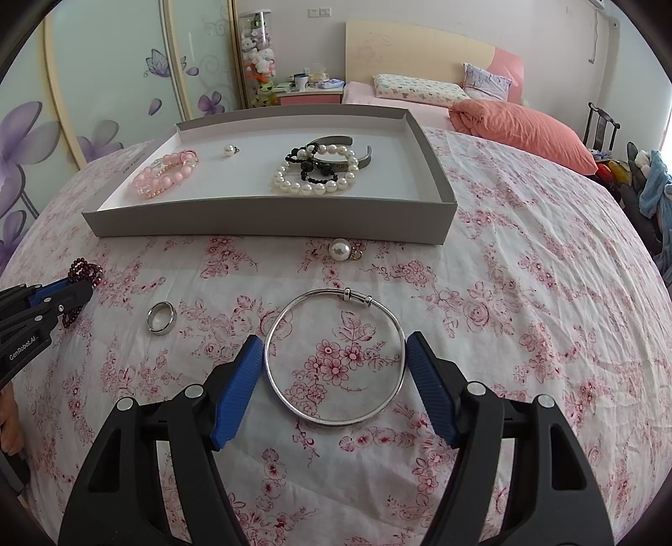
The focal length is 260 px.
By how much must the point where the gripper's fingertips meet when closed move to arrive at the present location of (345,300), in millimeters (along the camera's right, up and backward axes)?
(5, 22, -9)

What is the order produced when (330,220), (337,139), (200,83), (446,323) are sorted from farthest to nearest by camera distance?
(200,83), (337,139), (330,220), (446,323)

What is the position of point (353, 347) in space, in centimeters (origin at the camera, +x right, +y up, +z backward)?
(0.9, -3.6, -12.2)

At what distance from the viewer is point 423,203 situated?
136 mm

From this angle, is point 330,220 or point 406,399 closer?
point 406,399

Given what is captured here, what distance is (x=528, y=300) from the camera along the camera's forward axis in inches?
5.23

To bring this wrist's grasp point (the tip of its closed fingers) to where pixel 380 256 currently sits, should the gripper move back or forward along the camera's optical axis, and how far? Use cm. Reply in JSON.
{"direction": "forward", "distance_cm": 2.8}

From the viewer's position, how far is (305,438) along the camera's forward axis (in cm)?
9.5

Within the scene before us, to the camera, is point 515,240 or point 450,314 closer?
point 450,314

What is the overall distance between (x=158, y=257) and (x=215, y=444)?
155 millimetres

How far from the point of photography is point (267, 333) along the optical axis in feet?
0.412

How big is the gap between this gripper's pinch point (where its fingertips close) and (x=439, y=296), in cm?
6.3

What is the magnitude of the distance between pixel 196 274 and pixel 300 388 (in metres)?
0.099

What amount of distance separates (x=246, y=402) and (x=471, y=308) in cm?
12.4

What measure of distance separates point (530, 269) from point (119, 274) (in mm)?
312

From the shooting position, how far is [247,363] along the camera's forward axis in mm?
94

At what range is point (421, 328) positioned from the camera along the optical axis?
12.7 centimetres

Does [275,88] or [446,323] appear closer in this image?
[446,323]

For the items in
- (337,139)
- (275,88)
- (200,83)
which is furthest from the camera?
(275,88)

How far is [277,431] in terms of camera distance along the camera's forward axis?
96mm

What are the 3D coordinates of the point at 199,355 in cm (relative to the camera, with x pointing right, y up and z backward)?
(-7.1, -4.3, -11.8)

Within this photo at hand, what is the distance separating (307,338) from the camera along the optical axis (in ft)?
0.410

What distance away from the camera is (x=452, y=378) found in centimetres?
7.8

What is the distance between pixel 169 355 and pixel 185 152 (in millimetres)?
230

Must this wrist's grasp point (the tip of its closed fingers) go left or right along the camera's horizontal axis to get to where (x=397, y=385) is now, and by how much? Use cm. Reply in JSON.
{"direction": "right", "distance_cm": 2.7}

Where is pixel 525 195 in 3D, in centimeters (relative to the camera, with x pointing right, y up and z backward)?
(20.1, 8.2, -21.0)

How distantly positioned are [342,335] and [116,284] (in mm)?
173
